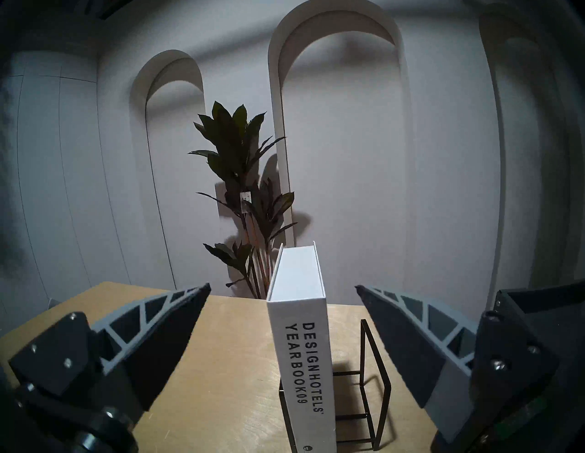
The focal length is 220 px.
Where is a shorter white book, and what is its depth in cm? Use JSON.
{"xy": [297, 305], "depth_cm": 16.6}
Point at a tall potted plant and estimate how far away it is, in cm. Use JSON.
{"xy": [252, 200], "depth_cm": 137.3}
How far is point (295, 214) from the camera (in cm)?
164.7
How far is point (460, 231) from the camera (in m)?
1.170
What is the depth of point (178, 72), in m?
1.648
